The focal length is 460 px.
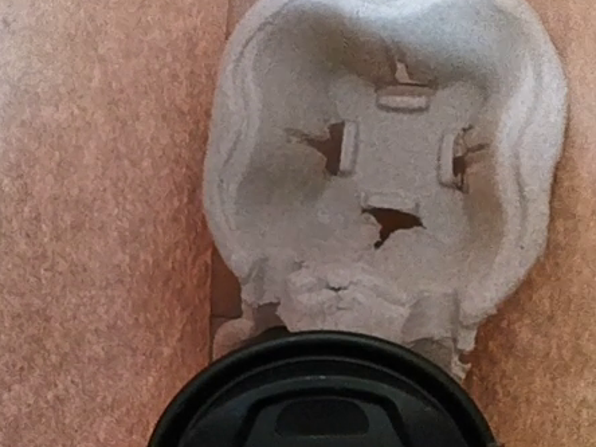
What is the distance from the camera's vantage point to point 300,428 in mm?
78

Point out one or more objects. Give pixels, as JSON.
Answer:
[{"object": "pulp cup carrier", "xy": [388, 156]}]

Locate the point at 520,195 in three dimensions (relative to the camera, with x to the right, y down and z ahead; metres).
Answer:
(0.061, -0.008, 0.118)

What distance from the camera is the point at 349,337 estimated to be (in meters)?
0.087

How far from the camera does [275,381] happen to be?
8.1cm

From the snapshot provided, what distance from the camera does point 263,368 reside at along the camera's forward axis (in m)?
0.085

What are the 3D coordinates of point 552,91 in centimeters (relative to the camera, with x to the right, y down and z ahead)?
(7.2, -3.9, 11.6)

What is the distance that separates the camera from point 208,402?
0.273 feet

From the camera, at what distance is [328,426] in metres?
0.078

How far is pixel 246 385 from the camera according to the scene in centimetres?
8.2

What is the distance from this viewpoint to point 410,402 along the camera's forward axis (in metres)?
0.079
